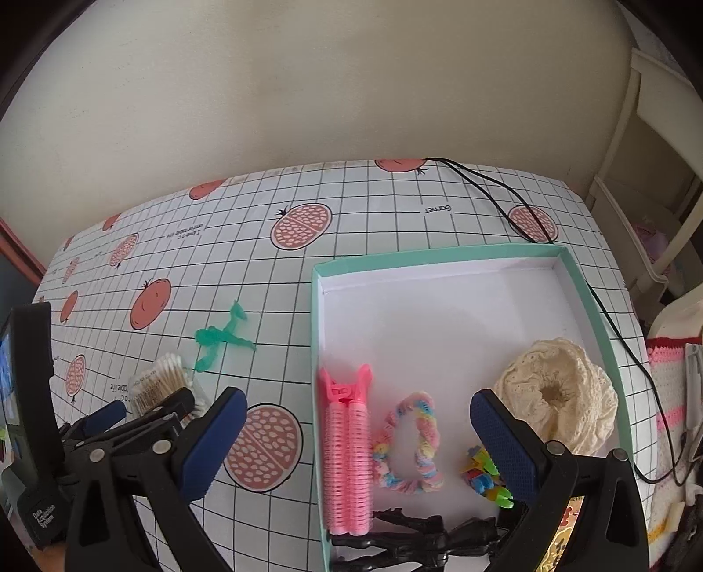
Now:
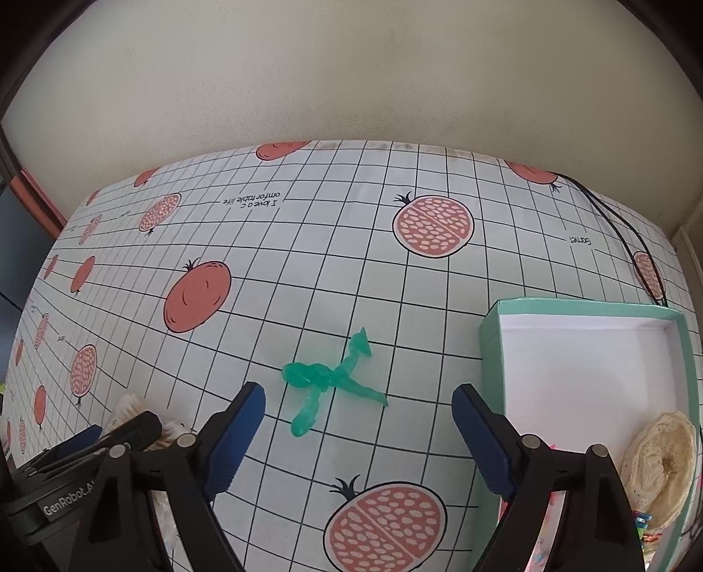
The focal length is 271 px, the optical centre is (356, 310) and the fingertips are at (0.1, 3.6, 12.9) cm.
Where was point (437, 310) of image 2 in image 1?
[292, 284]
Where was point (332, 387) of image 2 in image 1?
[224, 343]
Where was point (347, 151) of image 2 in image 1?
[250, 182]
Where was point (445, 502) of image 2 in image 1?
[298, 420]
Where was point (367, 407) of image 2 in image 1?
[244, 353]
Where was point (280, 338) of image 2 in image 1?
[197, 319]
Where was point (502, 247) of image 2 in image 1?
[352, 230]
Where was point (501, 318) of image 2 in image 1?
[322, 279]
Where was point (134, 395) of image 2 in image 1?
[112, 379]
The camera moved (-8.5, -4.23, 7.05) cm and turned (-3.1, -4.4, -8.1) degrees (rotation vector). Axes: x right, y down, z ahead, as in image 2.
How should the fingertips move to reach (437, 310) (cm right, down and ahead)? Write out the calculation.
Match in image 1: (292, 284)
Lens distortion: small
Without the rotation = (292, 284) rotated by (3.1, 4.4, 8.1) degrees = (318, 262)
Shift in x = 318 − 437 = -119 px
Pixels from centre = 318 − 356 = -38 px
Depth = (focal length × move right − pixels from centre × move ahead) / shift = (271 × (-8.5) − (-38) × 7.05) / (-119) = (-2303.5 − (-267.9)) / (-119) = -2035.6 / (-119) = 17.1 cm
Right of the camera ≈ 5.3 cm
Down from the camera ≈ 0.0 cm
From the fingertips = (right, down, depth) − fingertips = (5.3, 0.0, 17.1) − (0.1, 3.6, 12.9) = (5.2, -3.6, 4.2) cm
Between the fingers? no
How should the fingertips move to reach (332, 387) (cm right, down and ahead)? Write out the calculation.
Match in image 1: (224, 343)
Lens distortion: too large to triangulate
Estimated depth ≈ 15.1 cm
Right of the camera ≈ -1.3 cm
Down from the camera ≈ 4.5 cm
From the fingertips = (right, down, depth) − fingertips = (-1.3, 4.5, 15.1) − (0.1, 3.6, 12.9) = (-1.4, 0.9, 2.2) cm
Between the fingers? no
